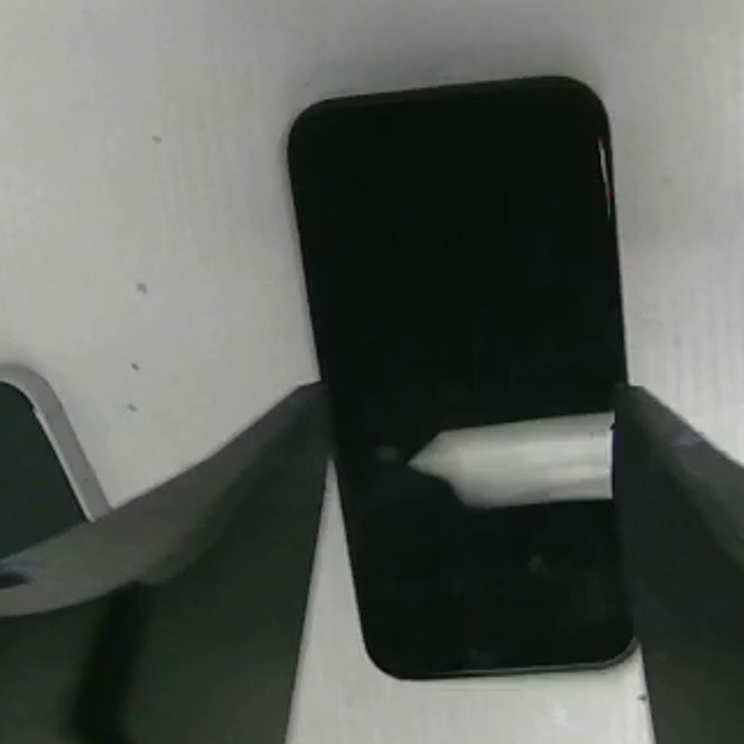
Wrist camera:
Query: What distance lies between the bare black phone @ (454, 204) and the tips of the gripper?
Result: 6.0 cm.
